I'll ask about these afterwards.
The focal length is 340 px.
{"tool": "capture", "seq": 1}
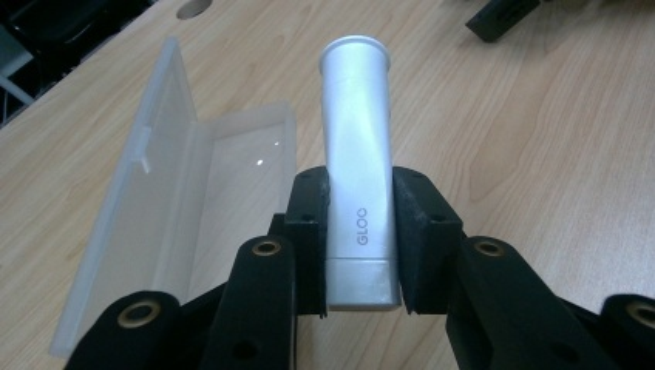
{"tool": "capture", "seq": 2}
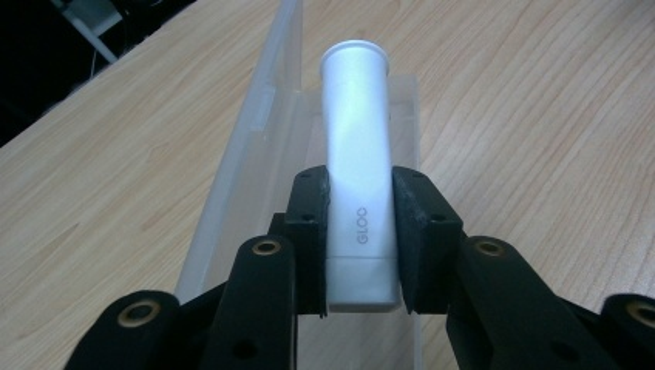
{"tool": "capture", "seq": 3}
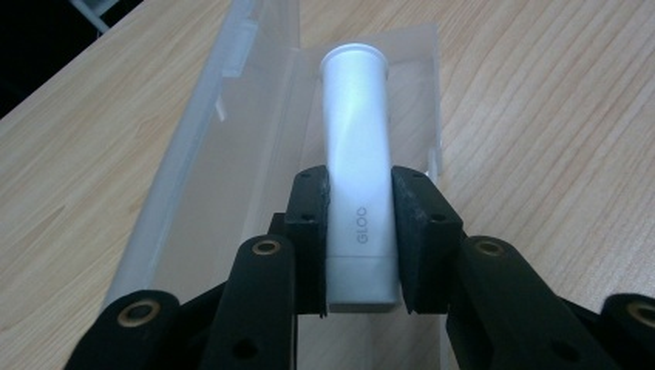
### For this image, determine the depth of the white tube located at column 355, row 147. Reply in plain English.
It's about 4.0 inches away.

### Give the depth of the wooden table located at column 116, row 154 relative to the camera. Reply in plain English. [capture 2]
Maybe 10.6 inches.

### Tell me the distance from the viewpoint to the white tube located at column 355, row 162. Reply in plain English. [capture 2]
It's about 3.9 inches away.

